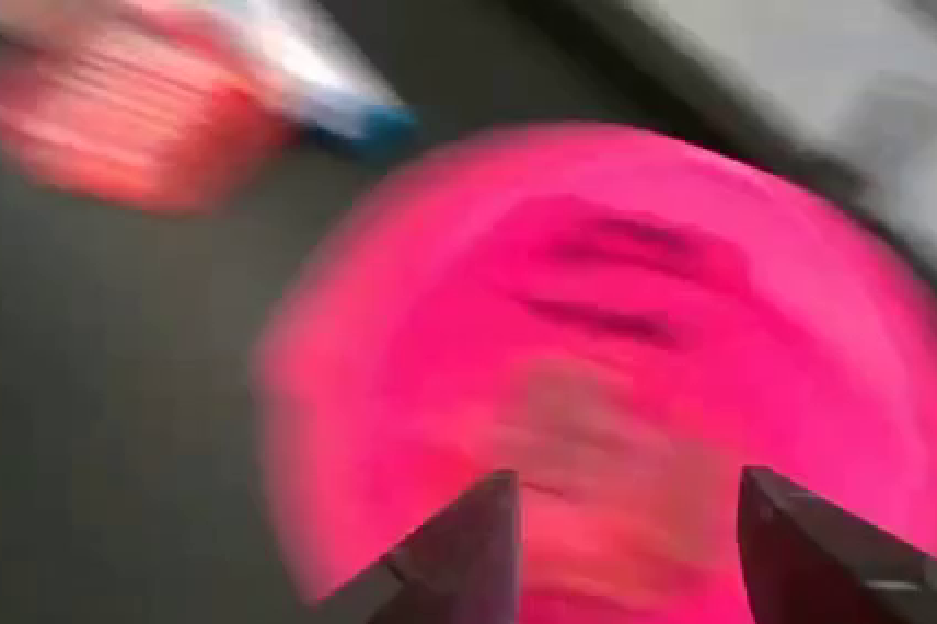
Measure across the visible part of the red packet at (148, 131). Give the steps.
Physical size ≈ 8.5 cm
Opposite edges: (67, 40), (212, 201)
Size in pixels = √((212 - 67)² + (201 - 40)²) = 217 px
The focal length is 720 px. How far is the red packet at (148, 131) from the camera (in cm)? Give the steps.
Depth = focal length · physical size / size in pixels = 720 · 8.5 / 217 = 28.2 cm
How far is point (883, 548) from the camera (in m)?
0.077
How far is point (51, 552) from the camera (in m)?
0.236
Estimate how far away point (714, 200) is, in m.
0.189
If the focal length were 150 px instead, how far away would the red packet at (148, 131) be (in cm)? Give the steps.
Depth = focal length · physical size / size in pixels = 150 · 8.5 / 217 = 5.9 cm
